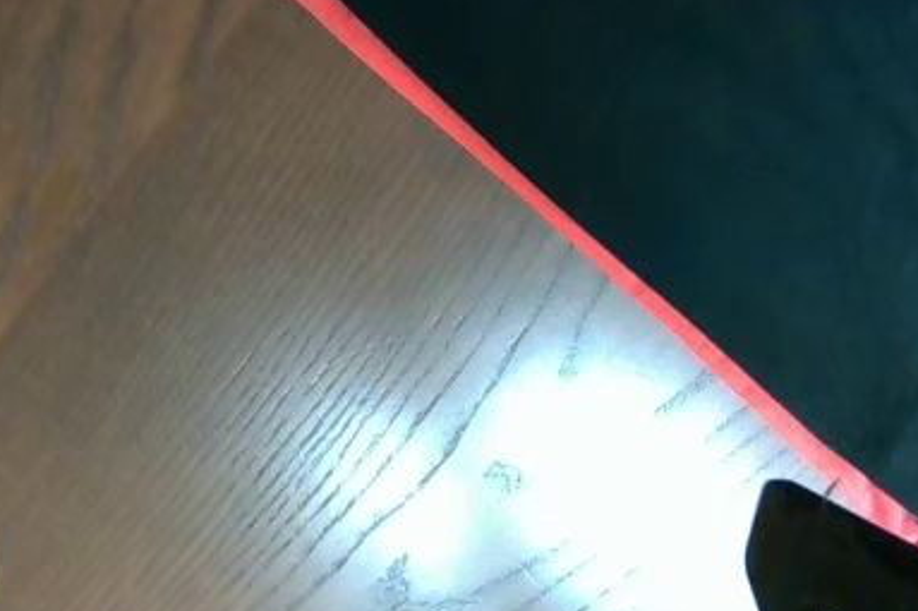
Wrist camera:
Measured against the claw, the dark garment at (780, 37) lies right.
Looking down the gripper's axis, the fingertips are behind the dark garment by 0.199m.
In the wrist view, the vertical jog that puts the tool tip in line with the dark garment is 0.033m up.
